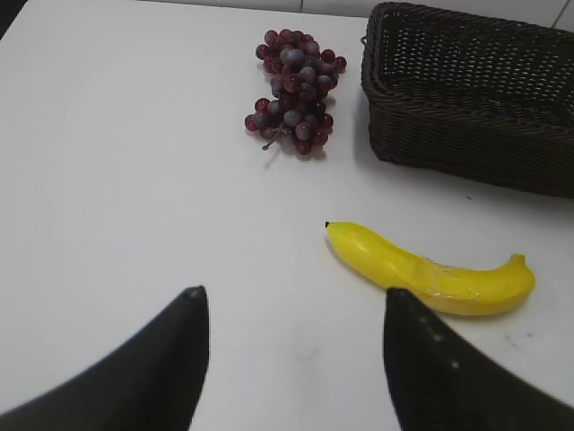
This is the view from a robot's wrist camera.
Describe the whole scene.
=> A mostly empty white tabletop is seen from above, with a dark woven basket at the top right and a bunch of dark red grapes beside it. A yellow banana lies on the right side, below the basket. Two dark, out-of-focus gripper fingers reach in from the bottom edge.
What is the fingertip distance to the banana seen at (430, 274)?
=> 25.9 centimeters
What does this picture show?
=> A yellow banana, a bunch of dark red grapes and a dark woven basket sit on a white surface, with two blurry dark gripper fingers in front.
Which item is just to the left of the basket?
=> The bunch of grapes
